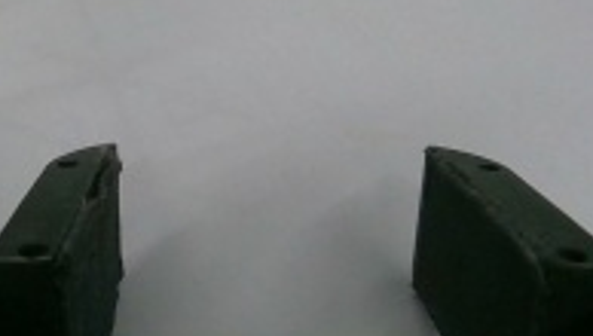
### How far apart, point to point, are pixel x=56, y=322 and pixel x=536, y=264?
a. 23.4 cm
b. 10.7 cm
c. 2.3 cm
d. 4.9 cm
d.

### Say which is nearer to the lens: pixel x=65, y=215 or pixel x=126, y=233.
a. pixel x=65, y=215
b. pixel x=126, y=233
a.

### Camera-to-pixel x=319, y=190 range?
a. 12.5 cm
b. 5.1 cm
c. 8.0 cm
a.

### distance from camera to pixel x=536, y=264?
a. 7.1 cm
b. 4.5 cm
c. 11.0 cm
a.

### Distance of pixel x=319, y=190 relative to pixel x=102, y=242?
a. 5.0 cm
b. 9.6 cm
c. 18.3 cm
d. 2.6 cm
a.

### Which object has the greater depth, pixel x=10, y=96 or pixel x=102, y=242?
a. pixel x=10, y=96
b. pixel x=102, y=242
a.

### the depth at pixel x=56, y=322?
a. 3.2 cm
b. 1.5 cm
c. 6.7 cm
c.

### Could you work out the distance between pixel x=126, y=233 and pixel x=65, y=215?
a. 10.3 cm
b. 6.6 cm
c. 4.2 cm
c.

